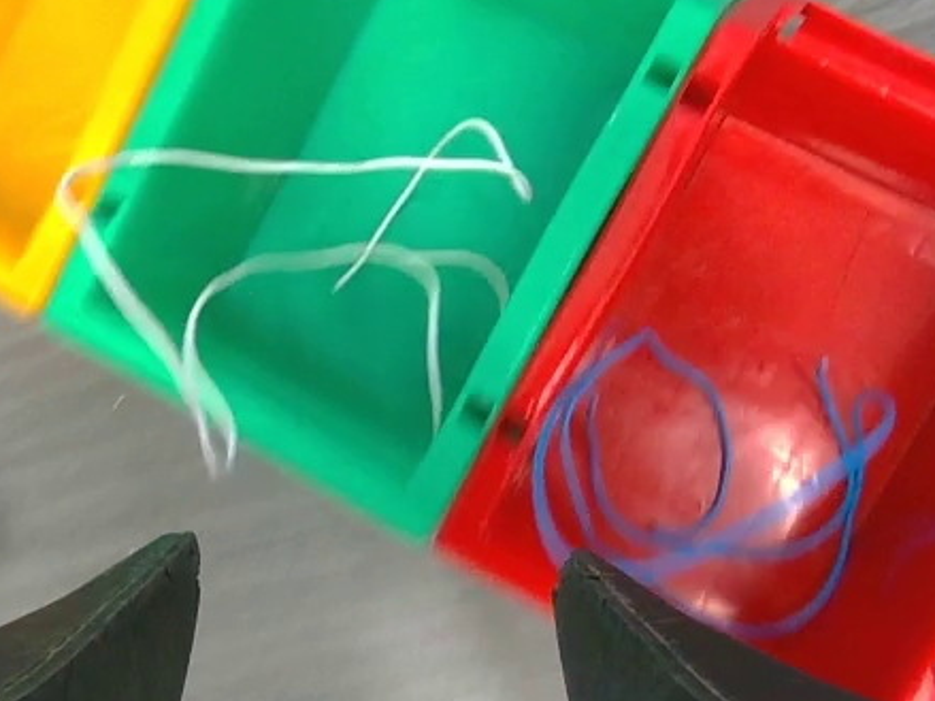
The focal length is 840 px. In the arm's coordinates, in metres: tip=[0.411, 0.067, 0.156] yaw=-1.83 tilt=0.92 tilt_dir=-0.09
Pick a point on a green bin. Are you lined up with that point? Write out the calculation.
Green bin: at (312, 56)
Spot straight below the gripper: (426, 540)
Gap right in the image ≈ -0.047 m
Gap up in the image ≈ 0.149 m
Image right, in the arm's axes = (cos(yaw), sin(yaw)) = (cos(-1.83), sin(-1.83)) = (-0.256, -0.967)
Image up, in the arm's axes = (-sin(yaw), cos(yaw)) = (0.967, -0.256)
Move = gap right × image right + gap up × image up = -0.047 × (-0.256, -0.967) + 0.149 × (0.967, -0.256) = (0.156, 0.007) m
New position = tip + move = (0.411, 0.067) + (0.156, 0.007) = (0.567, 0.074) m
Length of the move = √(0.156² + 0.007²) = 0.156 m
Lined up (within 0.02 m)? 0.156 ≥ 0.02, so no
